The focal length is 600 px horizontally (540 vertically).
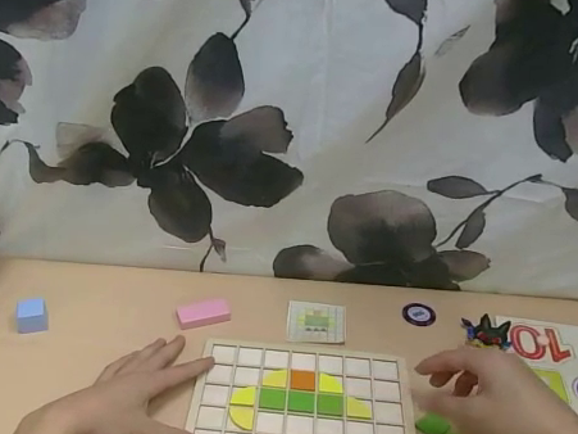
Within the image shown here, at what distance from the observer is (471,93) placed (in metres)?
0.621

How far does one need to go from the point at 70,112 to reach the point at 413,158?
14.33 inches

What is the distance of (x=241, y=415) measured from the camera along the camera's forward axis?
580 mm

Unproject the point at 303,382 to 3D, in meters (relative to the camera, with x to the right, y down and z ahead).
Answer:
(0.014, 0.194, 0.624)

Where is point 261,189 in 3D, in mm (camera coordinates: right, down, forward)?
(-33, -34, 680)

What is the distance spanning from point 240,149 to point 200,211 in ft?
0.354

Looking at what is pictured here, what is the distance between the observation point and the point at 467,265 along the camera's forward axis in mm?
746

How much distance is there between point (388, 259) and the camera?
74.7cm

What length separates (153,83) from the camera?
2.042 feet

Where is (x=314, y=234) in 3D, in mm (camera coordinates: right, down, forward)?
(29, 24, 736)

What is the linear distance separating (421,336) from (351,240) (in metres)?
0.149

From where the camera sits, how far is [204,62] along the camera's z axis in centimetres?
61.0

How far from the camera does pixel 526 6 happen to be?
1.856 feet

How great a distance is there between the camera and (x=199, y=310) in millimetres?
703

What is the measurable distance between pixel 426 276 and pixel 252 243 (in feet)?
0.728

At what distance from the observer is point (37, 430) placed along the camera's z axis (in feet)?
1.537
